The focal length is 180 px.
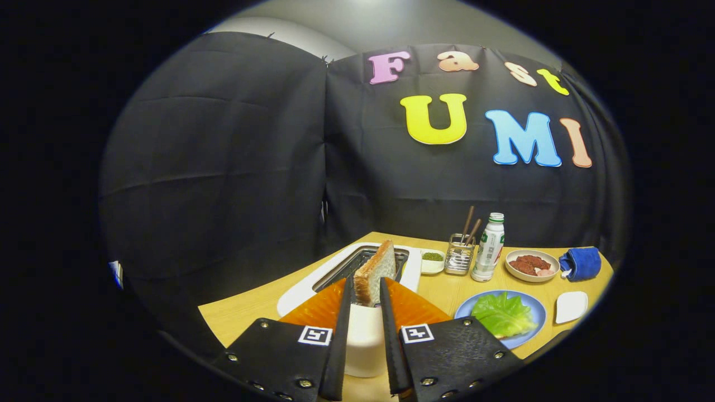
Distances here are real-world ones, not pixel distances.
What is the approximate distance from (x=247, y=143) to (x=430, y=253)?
842mm

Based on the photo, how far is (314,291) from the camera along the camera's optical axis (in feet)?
0.514

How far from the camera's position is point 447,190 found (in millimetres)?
716

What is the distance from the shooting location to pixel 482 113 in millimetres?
583

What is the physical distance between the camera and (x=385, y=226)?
87.7cm

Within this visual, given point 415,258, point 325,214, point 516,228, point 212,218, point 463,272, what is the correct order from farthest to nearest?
point 325,214 → point 516,228 → point 212,218 → point 463,272 → point 415,258

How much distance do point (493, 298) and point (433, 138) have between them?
0.739 meters

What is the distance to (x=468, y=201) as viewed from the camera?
679mm

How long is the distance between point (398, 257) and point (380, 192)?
0.631m

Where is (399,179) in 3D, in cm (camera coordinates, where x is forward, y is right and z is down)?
(80.8, 16.2, -14.9)

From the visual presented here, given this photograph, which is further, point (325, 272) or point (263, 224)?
point (263, 224)

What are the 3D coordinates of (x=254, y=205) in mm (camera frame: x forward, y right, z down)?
(670, -451, -15)

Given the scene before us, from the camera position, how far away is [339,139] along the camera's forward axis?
913mm

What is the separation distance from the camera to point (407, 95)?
739mm

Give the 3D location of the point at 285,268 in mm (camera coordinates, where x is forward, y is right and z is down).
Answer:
(806, -388, 345)

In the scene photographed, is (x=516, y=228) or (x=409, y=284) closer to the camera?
(x=409, y=284)

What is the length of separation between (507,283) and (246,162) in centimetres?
100.1

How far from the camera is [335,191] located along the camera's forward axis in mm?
991

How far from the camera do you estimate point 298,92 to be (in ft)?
2.441

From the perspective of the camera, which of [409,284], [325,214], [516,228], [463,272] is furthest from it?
[325,214]

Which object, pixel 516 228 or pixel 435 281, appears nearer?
pixel 435 281

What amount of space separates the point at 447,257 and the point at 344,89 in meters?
1.104

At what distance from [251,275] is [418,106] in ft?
3.882
